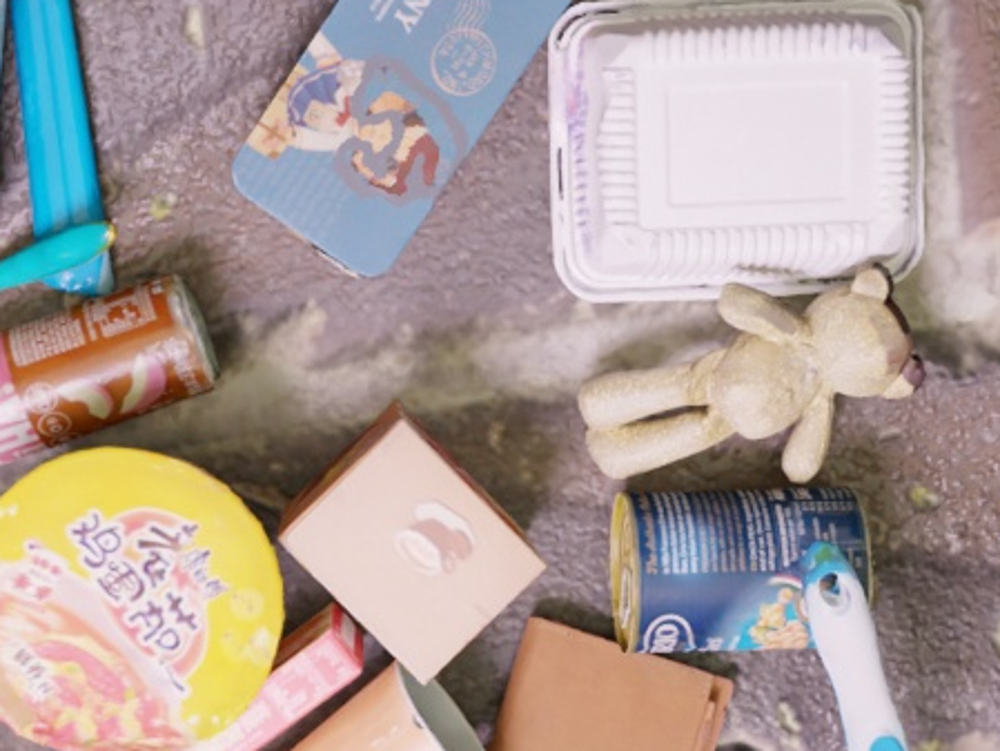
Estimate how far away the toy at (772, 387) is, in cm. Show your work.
Opposite edges: (580, 411), (921, 363)
Physical span ≈ 15.8 cm
Apparent span = √((921 - 580)² + (411 - 363)²) = 344 px
Focal length ≈ 2040 px
Depth = focal length × physical span / apparent span = 2040 × 15.8 / 344 = 93.7 cm
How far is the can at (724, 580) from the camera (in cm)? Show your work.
Opposite edges: (609, 574), (872, 563)
Physical span ≈ 12.1 cm
Apparent span = √((872 - 609)² + (574 - 563)²) = 263 px
Depth = focal length × physical span / apparent span = 2040 × 12.1 / 263 = 93.9 cm
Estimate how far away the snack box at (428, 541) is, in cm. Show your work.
Opposite edges: (331, 466), (489, 624)
Physical span ≈ 10.1 cm
Apparent span = √((489 - 331)² + (624 - 466)²) = 223 px
Depth = focal length × physical span / apparent span = 2040 × 10.1 / 223 = 92.4 cm
